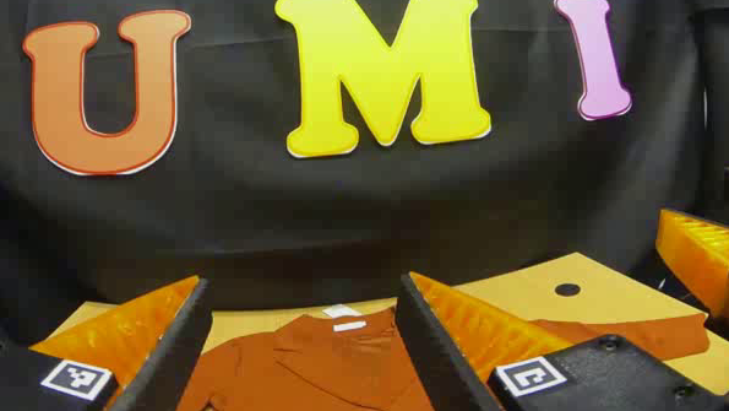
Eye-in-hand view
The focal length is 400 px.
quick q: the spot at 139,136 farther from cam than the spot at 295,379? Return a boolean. true
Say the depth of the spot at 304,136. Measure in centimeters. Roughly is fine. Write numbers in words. fifty-five centimetres
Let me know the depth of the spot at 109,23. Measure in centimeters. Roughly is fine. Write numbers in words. forty-four centimetres
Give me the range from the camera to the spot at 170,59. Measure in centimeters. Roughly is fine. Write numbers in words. forty-eight centimetres
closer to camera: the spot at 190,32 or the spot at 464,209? the spot at 190,32
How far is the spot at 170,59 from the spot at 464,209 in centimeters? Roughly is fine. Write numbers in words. fifty-four centimetres
